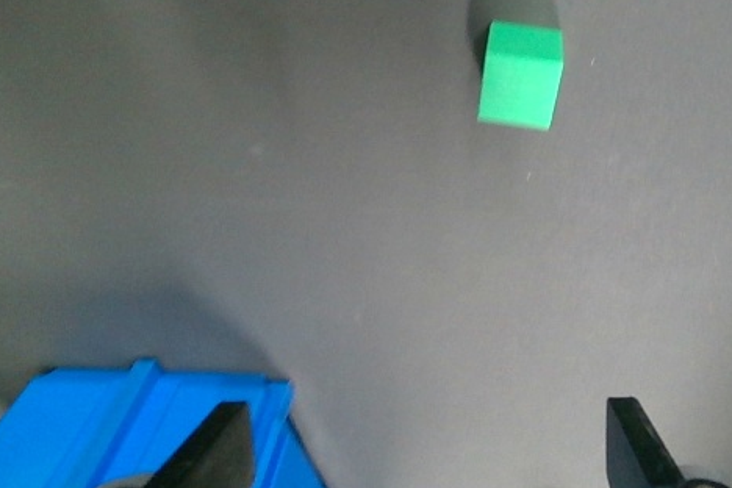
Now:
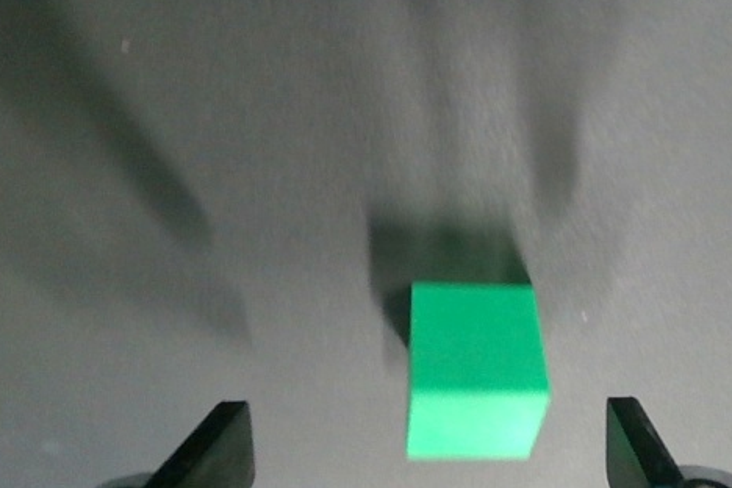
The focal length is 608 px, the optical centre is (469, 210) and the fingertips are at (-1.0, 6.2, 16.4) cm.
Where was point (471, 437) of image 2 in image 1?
[515, 105]
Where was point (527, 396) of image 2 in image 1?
[549, 63]
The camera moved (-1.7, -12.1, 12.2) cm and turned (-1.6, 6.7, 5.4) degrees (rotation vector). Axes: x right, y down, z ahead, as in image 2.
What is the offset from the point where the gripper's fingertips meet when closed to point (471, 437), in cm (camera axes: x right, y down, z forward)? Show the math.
Same point in image 1: (515, 105)
Lens distortion: small
With the camera's turn undone = (515, 105) rotated by (1.6, -6.7, -5.4) degrees = (433, 87)
Parallax in y = 87 - 437 = -350 px
Pixels from centre = 87 - 210 = -123 px
Depth = (focal length * move down - pixels from centre * move ahead) / parallax = (608 * (-12.1) - (-123) * 12.2) / (-350) = (-7356.8 - (-1500.6)) / (-350) = -5856.2 / (-350) = 16.7 cm
Right of the camera = (x - centre x) * depth / focal length = (471 - 469) * 16.7 / 608 = 0.1 cm
Down from the camera = (y - centre y) * depth / focal length = (437 - 210) * 16.7 / 608 = 6.2 cm
From the fingertips = (right, down, depth) - fingertips = (0.1, 6.2, 16.7) - (-1.0, 6.2, 16.4) = (1.1, 0.0, 0.3) cm
Between the fingers? yes
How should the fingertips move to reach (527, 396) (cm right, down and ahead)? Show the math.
Same point in image 1: (549, 63)
Lens distortion: small
With the camera's turn undone = (549, 63) rotated by (1.6, -6.7, -5.4) degrees = (463, 42)
Parallax in y = 42 - 396 = -354 px
Pixels from centre = 42 - 210 = -168 px
Depth = (focal length * move down - pixels from centre * move ahead) / parallax = (608 * (-12.1) - (-168) * 12.2) / (-354) = (-7356.8 - (-2049.6)) / (-354) = -5307.2 / (-354) = 15.0 cm
Right of the camera = (x - centre x) * depth / focal length = (527 - 469) * 15.0 / 608 = 1.4 cm
Down from the camera = (y - centre y) * depth / focal length = (396 - 210) * 15.0 / 608 = 4.6 cm
From the fingertips = (right, down, depth) - fingertips = (1.4, 4.6, 15.0) - (-1.0, 6.2, 16.4) = (2.4, -1.6, -1.4) cm
Between the fingers? maybe
